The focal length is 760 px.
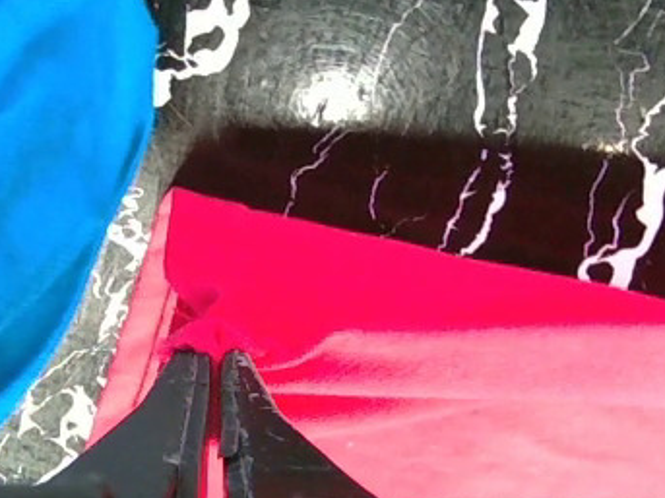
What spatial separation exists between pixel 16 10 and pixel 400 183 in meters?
0.15

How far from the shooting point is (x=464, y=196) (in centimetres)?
24.7

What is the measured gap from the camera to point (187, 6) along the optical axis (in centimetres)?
21.0

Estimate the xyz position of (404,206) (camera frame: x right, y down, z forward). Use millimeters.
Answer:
(22, -13, 245)

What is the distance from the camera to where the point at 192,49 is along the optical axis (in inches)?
8.44

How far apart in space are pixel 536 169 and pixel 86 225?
16.1 cm

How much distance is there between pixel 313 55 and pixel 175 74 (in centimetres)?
4.0

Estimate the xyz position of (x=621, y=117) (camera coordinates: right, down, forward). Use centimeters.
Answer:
(8.7, -4.0, 24.6)

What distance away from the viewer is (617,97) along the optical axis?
0.24m

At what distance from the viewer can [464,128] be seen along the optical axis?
0.782 ft

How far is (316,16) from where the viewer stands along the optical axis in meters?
0.22

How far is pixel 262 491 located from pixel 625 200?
211 mm

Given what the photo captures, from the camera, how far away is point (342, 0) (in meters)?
0.22

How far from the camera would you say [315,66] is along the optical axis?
222 millimetres

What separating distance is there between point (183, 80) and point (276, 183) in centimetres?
4.2

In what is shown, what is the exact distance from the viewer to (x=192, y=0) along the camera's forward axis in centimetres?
20.9

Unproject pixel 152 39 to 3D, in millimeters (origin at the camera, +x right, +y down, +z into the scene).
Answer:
(-35, -41, 144)
